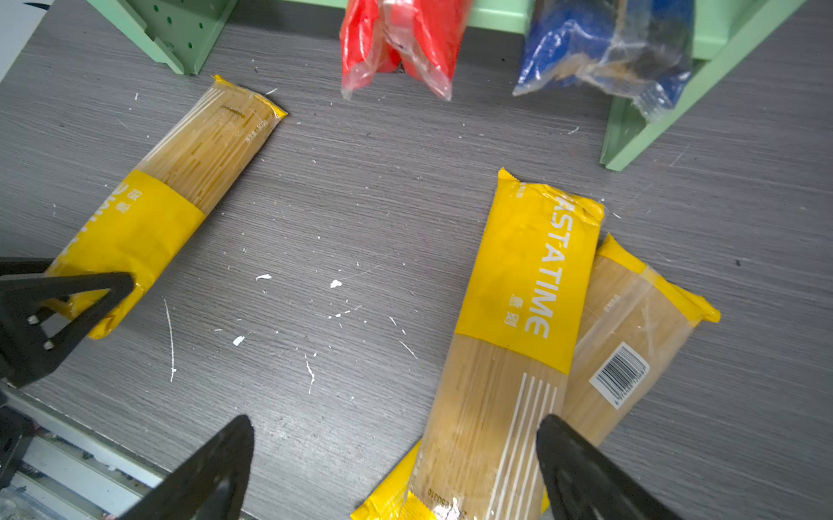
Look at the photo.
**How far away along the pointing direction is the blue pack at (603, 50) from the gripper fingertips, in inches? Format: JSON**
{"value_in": 3.8}

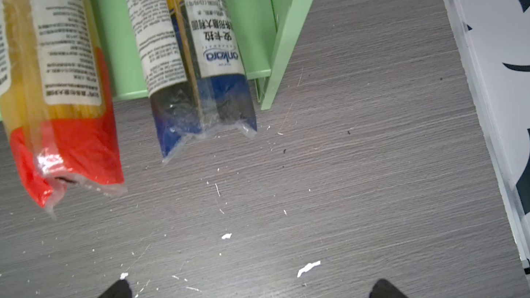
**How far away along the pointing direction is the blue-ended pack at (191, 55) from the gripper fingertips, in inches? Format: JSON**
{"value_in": 5.2}

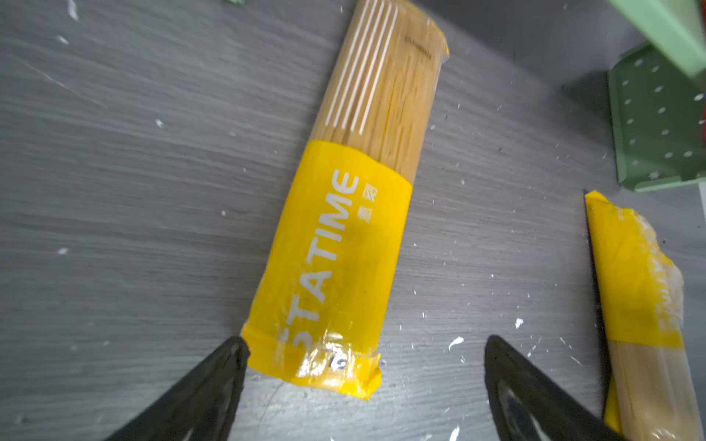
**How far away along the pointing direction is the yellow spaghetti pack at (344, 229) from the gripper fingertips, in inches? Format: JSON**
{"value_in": 2.4}

